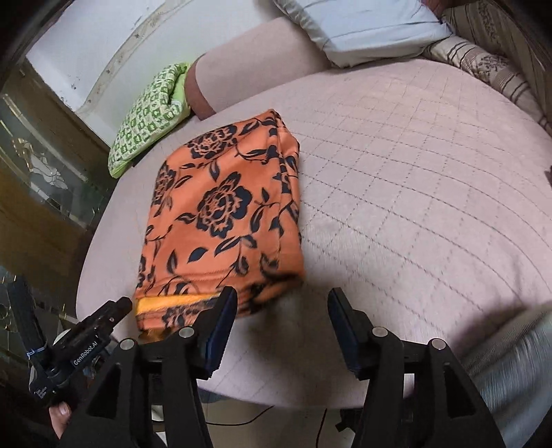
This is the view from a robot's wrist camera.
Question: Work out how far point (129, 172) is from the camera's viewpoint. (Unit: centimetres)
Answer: 78.9

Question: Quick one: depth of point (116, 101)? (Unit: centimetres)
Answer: 88.7

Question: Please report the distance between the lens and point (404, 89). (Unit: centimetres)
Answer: 30.0

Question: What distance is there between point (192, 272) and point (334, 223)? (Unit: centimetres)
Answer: 17.2

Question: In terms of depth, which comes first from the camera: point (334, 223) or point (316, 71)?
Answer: point (334, 223)

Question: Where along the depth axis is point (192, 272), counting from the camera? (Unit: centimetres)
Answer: 23.2

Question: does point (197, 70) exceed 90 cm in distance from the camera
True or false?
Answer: false

